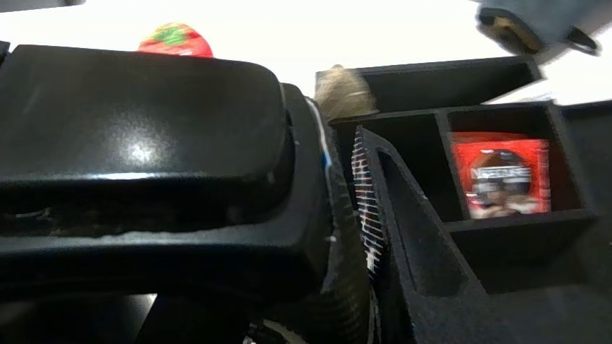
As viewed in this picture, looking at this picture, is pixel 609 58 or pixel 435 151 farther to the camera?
pixel 609 58

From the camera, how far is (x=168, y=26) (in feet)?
1.305

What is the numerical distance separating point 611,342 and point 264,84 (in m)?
0.345

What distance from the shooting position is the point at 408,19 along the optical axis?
50.9 cm

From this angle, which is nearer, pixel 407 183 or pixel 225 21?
pixel 407 183

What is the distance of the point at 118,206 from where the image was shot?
5.3 cm

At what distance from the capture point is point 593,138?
409mm

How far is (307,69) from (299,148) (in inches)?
15.69

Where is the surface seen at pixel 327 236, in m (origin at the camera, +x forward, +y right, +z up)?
(0.064, 0.003, -0.009)

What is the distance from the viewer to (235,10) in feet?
1.685

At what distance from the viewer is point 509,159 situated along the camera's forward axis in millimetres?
332

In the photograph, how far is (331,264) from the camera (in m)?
0.064

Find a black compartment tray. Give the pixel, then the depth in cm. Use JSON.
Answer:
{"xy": [524, 229], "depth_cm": 30.3}

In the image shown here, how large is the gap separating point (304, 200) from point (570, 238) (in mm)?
317

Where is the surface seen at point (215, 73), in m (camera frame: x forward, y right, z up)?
(0.071, -0.014, 0.016)

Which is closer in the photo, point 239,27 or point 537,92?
point 537,92

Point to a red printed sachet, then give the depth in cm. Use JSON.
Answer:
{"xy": [502, 181], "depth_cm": 32.6}

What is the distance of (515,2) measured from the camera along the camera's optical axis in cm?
47.1

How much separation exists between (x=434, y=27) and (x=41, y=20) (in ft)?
1.441
